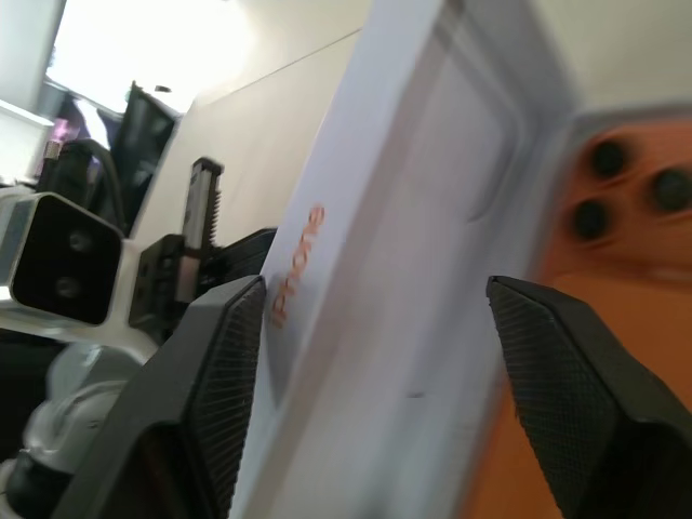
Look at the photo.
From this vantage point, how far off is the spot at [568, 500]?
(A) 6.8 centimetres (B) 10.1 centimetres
(A)
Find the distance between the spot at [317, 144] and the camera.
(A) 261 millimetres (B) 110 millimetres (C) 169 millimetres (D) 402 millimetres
(B)
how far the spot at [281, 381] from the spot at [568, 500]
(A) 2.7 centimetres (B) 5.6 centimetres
(B)
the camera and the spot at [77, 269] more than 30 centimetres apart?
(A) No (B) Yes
(A)
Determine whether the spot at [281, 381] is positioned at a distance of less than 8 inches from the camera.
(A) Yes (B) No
(A)
